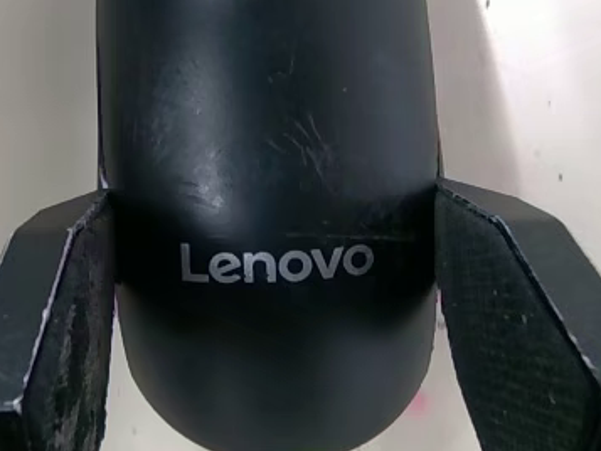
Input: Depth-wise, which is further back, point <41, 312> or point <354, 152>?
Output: point <354, 152>
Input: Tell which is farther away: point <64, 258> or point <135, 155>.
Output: point <135, 155>
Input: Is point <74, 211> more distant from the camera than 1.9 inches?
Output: yes
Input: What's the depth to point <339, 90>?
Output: around 3.7 inches
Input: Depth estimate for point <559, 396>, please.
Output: around 2.6 inches
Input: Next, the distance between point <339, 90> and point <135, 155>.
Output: around 1.2 inches
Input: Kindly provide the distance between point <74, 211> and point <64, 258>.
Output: around 0.7 inches
